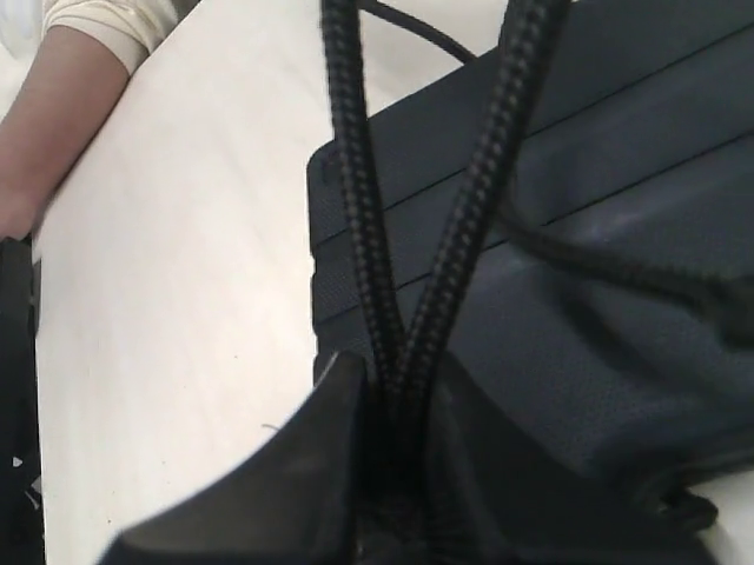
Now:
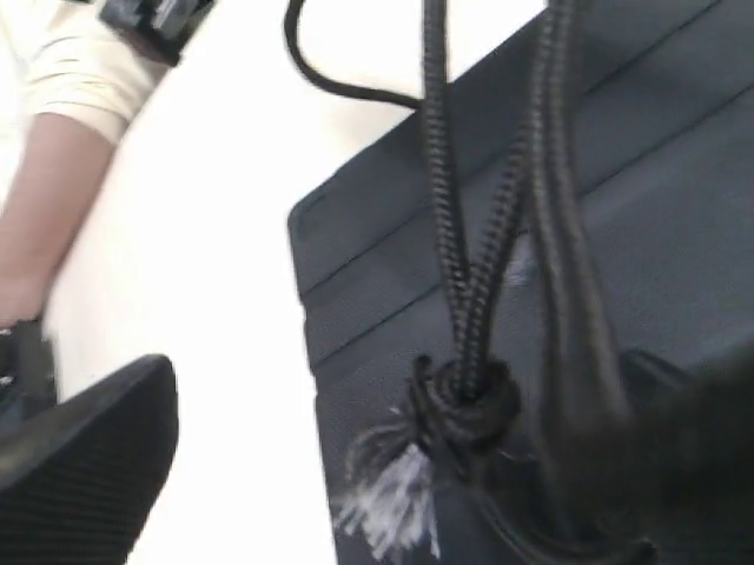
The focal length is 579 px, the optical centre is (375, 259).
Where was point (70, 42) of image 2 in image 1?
out of view
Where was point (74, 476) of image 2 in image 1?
on the gripper
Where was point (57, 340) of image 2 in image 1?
[41, 264]
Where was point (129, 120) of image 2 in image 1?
[150, 50]
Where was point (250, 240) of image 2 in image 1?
[260, 187]
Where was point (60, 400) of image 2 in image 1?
[38, 325]
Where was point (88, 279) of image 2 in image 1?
[84, 205]
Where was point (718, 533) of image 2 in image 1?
on the gripper
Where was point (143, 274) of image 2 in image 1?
[141, 208]
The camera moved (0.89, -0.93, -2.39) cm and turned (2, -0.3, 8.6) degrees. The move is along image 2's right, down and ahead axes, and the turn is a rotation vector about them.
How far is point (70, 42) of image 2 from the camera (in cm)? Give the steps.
Same point in image 1: out of view, so can't triangulate
Estimated depth ≈ 68.6 cm
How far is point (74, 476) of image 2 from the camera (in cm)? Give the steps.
Same point in image 1: it moves with the camera, so can't triangulate
Estimated depth ≈ 8.4 cm
